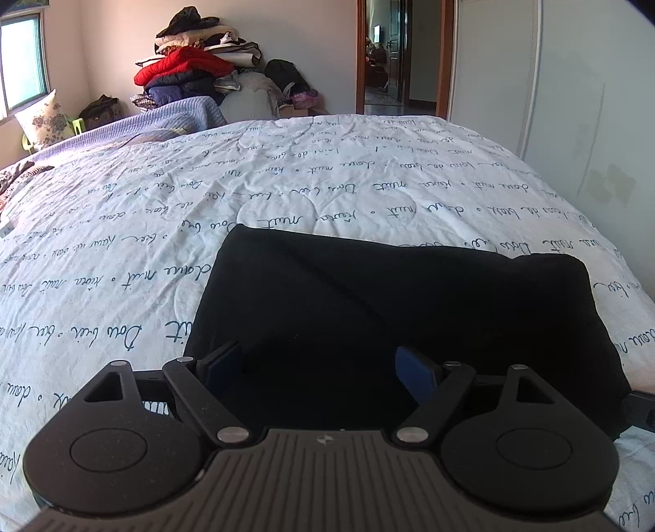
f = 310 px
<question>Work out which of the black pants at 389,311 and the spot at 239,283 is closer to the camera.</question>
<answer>the black pants at 389,311</answer>
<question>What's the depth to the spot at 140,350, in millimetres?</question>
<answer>approximately 189 millimetres</answer>
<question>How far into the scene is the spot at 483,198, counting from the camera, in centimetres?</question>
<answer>approximately 32.7 centimetres</answer>
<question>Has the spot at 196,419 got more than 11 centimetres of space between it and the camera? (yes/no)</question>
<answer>no</answer>
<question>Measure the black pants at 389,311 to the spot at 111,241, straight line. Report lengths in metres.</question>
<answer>approximately 0.318 metres</answer>
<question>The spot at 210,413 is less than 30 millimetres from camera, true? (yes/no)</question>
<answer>no</answer>
